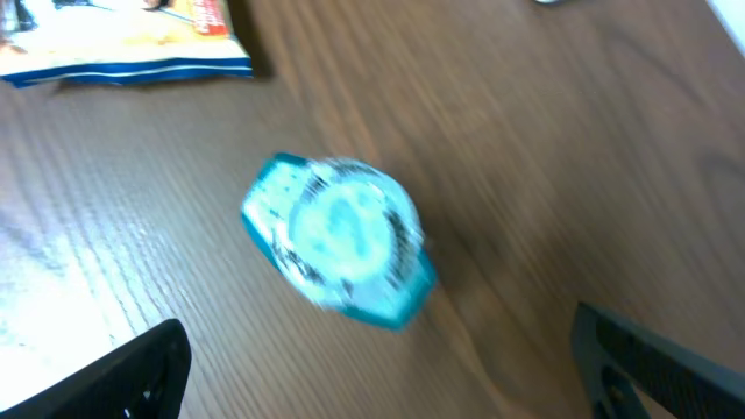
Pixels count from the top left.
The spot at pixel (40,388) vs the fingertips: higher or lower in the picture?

lower

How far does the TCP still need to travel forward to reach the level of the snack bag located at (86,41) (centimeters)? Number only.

15.2

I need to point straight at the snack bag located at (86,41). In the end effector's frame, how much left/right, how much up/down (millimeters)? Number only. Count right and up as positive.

-156, 69

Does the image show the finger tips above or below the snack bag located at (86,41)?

below

